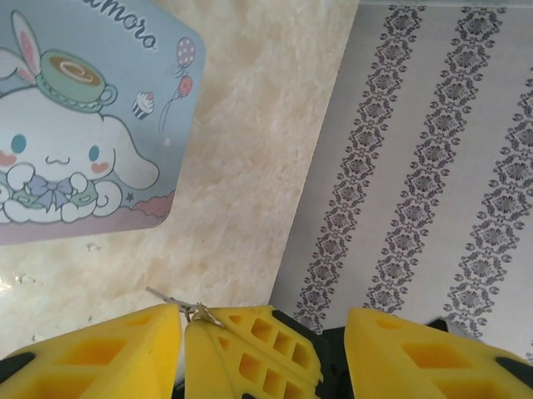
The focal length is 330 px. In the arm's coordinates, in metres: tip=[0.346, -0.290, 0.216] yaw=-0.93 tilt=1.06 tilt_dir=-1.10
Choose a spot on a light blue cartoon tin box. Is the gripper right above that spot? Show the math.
Light blue cartoon tin box: at (101, 75)
Going straight down, the gripper lands at: (23, 199)
Offset right in the image ≈ 0.052 m
Offset up in the image ≈ 0.043 m
Image right, in the arm's axes = (cos(yaw), sin(yaw)) = (cos(-0.93), sin(-0.93)) = (0.598, -0.802)
Image up, in the arm's axes = (-sin(yaw), cos(yaw)) = (0.802, 0.598)
Move = offset right * image right + offset up * image up = 0.052 * (0.598, -0.802) + 0.043 * (0.802, 0.598) = (0.066, -0.016) m
Target = tip + move = (0.346, -0.290) + (0.066, -0.016) = (0.412, -0.306) m
Length of the move = sqrt(0.066^2 + (-0.016)^2) = 0.068 m
Lined up (within 0.02 m)? 0.068 >= 0.02, so no
